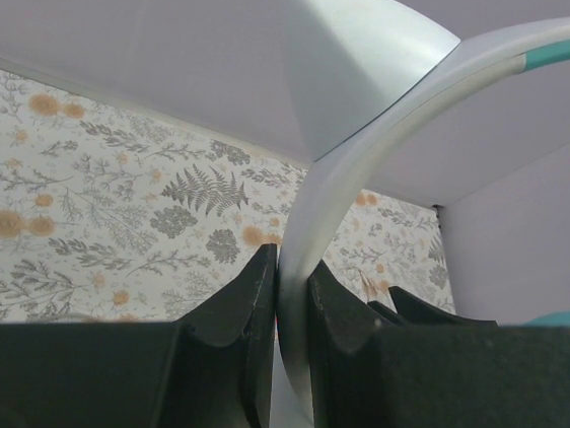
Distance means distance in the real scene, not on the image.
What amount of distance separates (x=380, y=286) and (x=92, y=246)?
0.534 m

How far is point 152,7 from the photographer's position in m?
0.558

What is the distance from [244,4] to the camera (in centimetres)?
55.3

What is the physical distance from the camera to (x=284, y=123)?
2.506 feet

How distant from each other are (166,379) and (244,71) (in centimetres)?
67.2

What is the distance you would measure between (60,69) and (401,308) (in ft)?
2.083

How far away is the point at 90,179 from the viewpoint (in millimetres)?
601

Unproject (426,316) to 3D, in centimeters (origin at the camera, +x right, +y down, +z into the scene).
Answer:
(16.4, 11.9, 45.7)

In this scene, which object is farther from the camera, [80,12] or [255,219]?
[255,219]

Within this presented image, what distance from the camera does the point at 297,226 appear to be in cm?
11.4

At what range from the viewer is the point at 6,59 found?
615mm

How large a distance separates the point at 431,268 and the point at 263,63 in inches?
23.15

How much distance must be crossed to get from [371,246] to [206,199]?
36.6cm

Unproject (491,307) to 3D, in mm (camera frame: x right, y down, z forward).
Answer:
(452, 205, 858)

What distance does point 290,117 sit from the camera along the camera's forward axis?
2.459 ft

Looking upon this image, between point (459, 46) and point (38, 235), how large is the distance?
0.580 m

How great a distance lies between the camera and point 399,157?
2.804 ft

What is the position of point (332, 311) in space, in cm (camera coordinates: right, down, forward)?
(1.0, 2.1, 8.6)

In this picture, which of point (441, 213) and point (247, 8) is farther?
point (441, 213)

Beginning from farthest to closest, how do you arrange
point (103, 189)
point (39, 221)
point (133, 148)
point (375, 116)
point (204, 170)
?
point (204, 170) > point (133, 148) > point (103, 189) > point (39, 221) > point (375, 116)

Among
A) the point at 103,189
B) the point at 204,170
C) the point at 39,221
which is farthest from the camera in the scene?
the point at 204,170

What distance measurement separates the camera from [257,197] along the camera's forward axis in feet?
2.436

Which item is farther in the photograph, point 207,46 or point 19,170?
point 207,46
